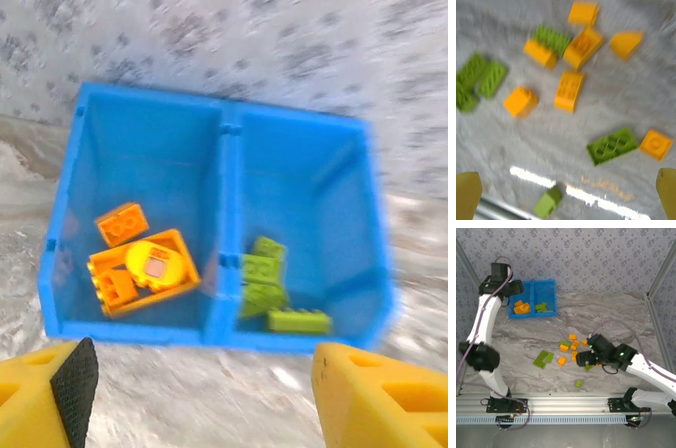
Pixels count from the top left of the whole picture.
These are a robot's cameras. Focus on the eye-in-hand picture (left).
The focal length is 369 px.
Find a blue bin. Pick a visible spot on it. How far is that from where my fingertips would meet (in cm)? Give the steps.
Where the fingertips would meet: pixel (201, 363), depth: about 9.3 cm
Blue bin: pixel (137, 331), depth: about 33.4 cm
Ahead = object depth - fingertip depth = 33.4 - 9.3 = 24.1 cm
Right of the fingertips: about -5.5 cm
Down from the fingertips: about 6.2 cm
Distance = sqrt(ahead^2 + right^2 + down^2) = sqrt(24.1^2 + (-5.5)^2 + 6.2^2) = 25.5 cm
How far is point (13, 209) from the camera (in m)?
0.419
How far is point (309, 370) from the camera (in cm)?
39.8
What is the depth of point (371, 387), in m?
0.066
